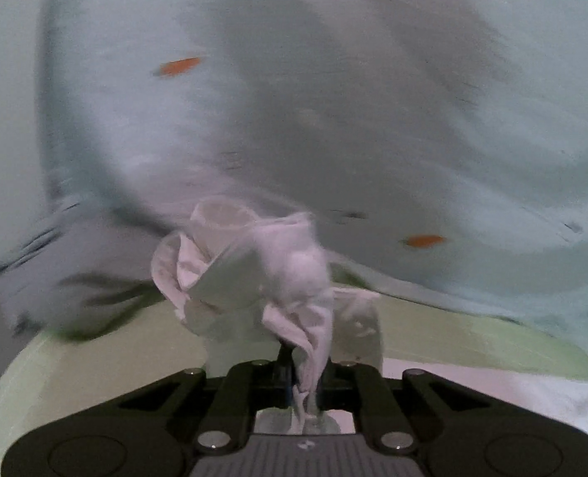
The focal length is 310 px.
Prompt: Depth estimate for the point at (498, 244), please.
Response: about 415 millimeters

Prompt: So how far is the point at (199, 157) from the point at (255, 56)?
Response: about 170 millimeters

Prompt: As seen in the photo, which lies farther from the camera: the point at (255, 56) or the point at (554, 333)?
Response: the point at (554, 333)

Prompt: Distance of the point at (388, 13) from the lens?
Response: about 306 millimeters

